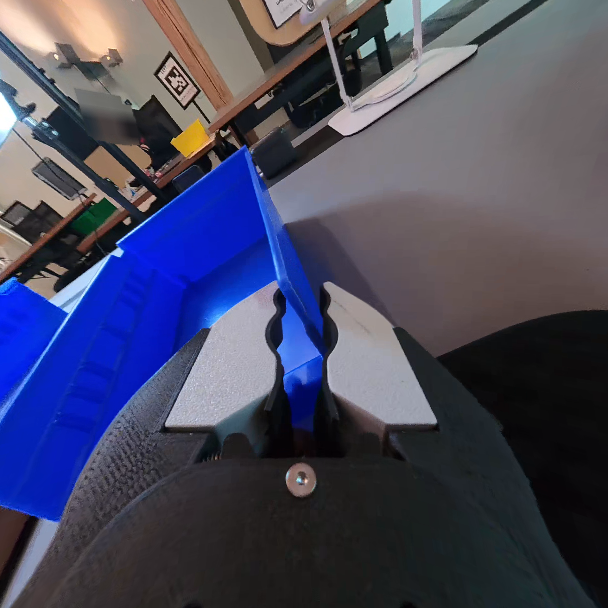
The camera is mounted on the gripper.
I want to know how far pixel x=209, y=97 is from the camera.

Estimated at 212.7 centimeters.

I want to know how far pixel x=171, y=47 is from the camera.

Estimated at 465.6 centimeters.

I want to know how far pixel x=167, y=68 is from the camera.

Estimated at 213.8 centimeters.

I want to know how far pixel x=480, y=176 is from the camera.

Estimated at 22.5 centimeters.

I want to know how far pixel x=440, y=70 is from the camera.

Estimated at 39.8 centimeters.

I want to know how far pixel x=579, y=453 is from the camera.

Estimated at 9.0 centimeters.

